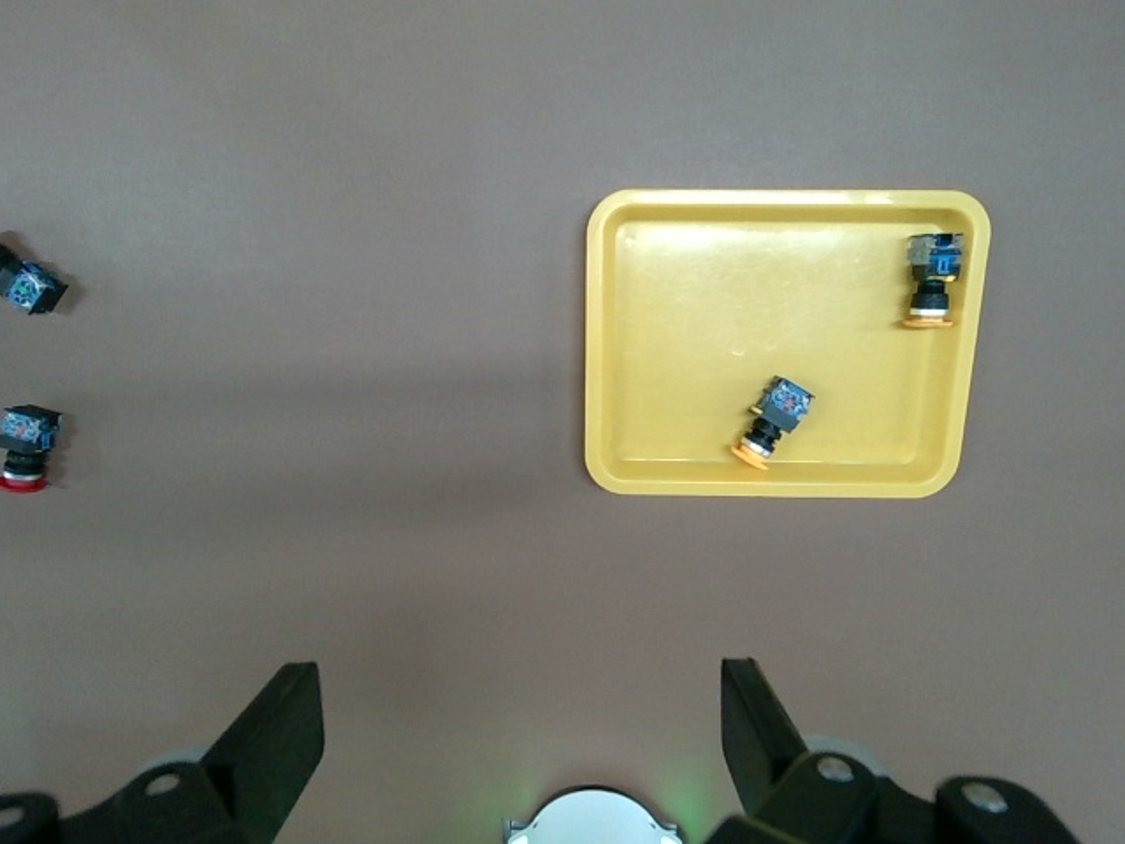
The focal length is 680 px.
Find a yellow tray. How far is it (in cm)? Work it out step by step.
Position in the image: (721, 291)
Endpoints: (587, 343), (974, 343)
Size in the image = 974 − 587 = 387 px
Actual size ≈ 33.3 cm
Distance = focal length × actual size ÷ size in the image = 680 × 33.3 ÷ 387 = 58.5 cm
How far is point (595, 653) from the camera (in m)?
0.682
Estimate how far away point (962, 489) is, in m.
0.628
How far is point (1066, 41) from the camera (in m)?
0.539
